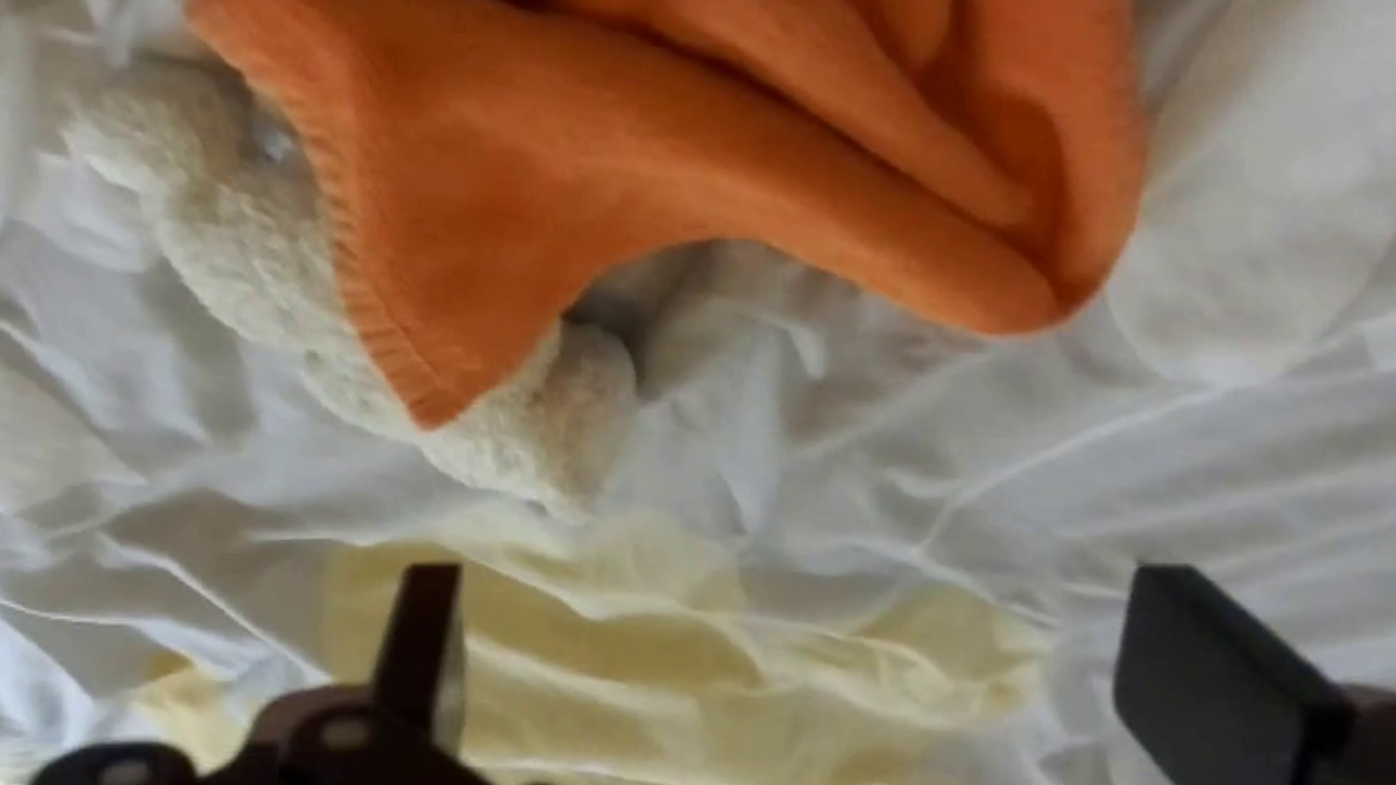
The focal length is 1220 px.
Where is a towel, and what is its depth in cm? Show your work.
Pixel: (478, 157)
Edges: (304, 150), (1146, 150)
Size in the image = 1146 - 304 = 842 px
Physical size: about 21.7 cm
Distance from the camera = focal length * physical size / size in the image = 1220 * 21.7 / 842 = 31.4 cm
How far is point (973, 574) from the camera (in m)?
0.531
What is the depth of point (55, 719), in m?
0.625
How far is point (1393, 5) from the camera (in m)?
0.320
